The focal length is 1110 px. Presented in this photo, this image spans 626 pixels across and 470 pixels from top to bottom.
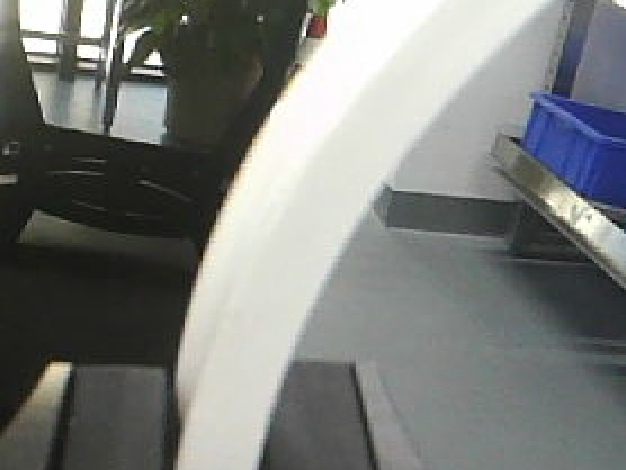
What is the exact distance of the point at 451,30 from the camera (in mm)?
82

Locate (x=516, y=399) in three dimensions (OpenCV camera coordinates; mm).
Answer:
(401, 324, 2348)

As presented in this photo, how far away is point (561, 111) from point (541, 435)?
2.512 feet

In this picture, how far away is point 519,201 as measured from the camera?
299.5 cm

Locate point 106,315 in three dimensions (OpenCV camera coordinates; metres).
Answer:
(-0.293, 0.116, 1.580)

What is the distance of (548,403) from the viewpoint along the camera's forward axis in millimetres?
2356

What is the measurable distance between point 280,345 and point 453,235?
2956 millimetres

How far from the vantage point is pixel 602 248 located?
2415 mm

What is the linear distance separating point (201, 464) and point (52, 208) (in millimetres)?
1683

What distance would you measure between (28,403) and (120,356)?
1.415 meters

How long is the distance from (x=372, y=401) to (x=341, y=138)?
0.095ft

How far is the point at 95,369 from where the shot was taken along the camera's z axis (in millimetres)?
103

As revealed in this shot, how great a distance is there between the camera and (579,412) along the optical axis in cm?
235.6

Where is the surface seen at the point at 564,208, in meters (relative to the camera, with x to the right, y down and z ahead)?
(0.547, -0.064, 2.550)

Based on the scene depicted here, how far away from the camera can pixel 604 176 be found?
249.1cm

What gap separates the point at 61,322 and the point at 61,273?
0.140m

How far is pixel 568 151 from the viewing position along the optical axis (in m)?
2.567

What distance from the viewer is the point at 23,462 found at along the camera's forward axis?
9.1 cm
